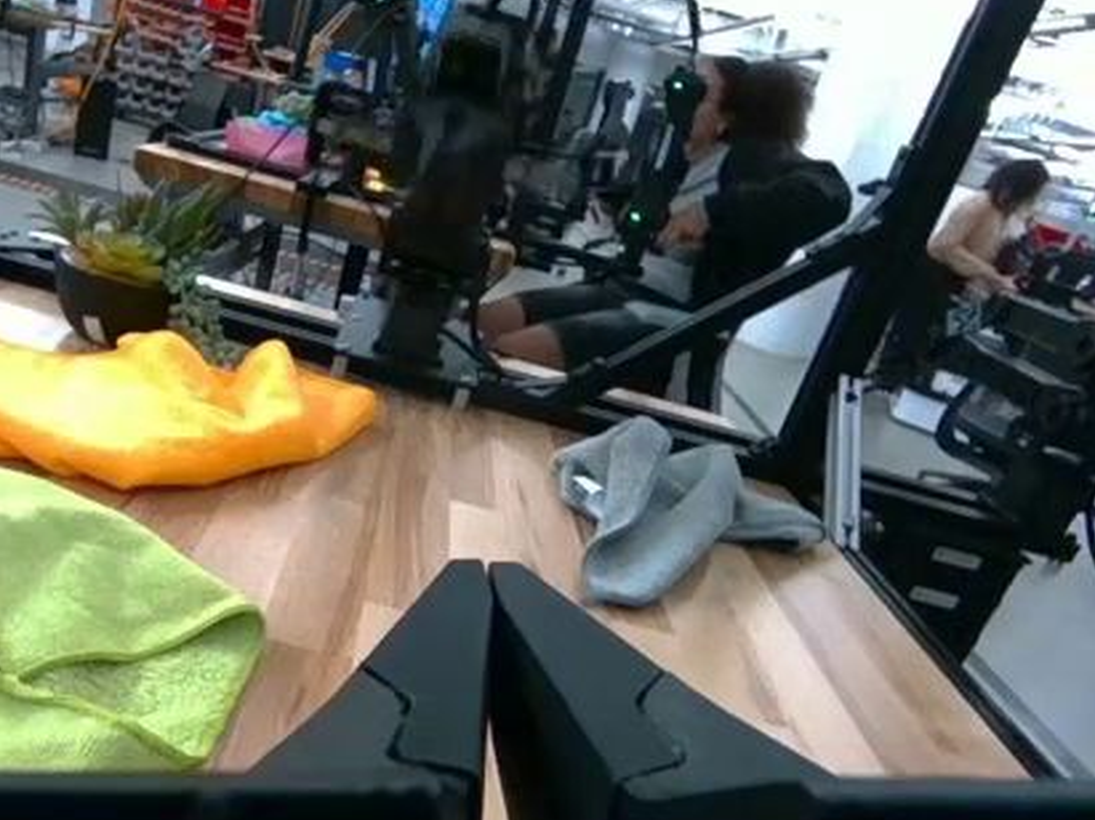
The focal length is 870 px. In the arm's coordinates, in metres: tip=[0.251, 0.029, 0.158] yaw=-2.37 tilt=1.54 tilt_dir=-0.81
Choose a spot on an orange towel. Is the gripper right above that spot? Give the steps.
Orange towel: pixel (134, 416)
Where the gripper would land: below the image
Error right in the image ≈ -0.144 m
Error up in the image ≈ 0.378 m
Image right, in the arm's axes = (cos(yaw), sin(yaw)) = (cos(-2.37), sin(-2.37)) = (-0.717, -0.697)
Image up, in the arm's axes = (-sin(yaw), cos(yaw)) = (0.697, -0.717)
Move = error right × image right + error up × image up = -0.144 × (-0.717, -0.697) + 0.378 × (0.697, -0.717) = (0.367, -0.171) m
New position = tip + move = (0.251, 0.029) + (0.367, -0.171) = (0.618, -0.142) m
Distance to move = √(0.367² + (-0.171)²) = 0.405 m
Lined up (within 0.02 m)? 0.405 ≥ 0.02, so no
